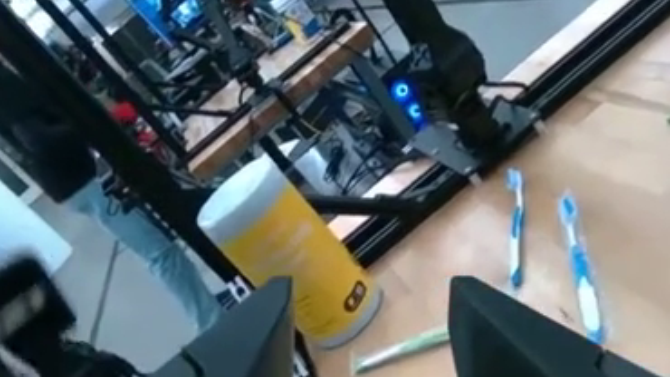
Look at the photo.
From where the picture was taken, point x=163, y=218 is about 0.70 m away.
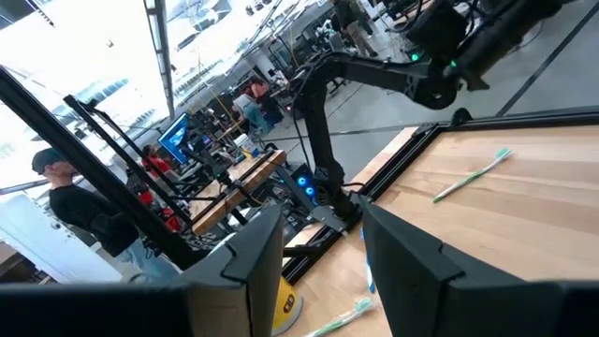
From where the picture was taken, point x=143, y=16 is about 3.08 m away.
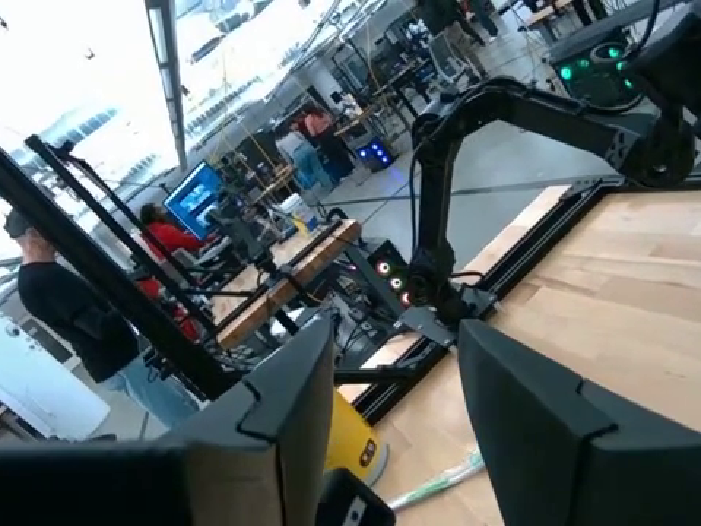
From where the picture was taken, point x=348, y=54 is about 5.58 m away.
